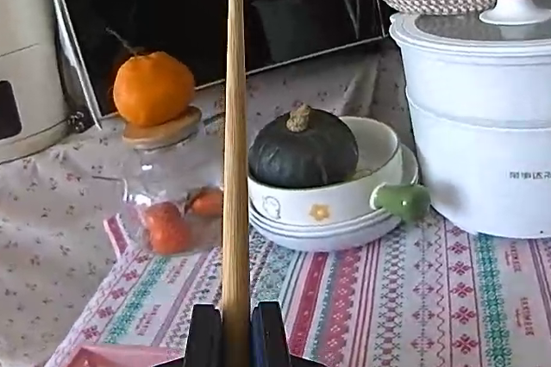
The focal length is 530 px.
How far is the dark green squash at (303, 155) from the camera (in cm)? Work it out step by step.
Real size ~ 7.4 cm
Opposite edges: (303, 105), (303, 188)
Size in pixels = 188 - 105 = 83 px
Depth = focal length * real size / size in pixels = 530 * 7.4 / 83 = 47.3 cm
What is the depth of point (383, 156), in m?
0.473
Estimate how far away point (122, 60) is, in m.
0.585
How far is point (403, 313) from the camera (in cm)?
38.2
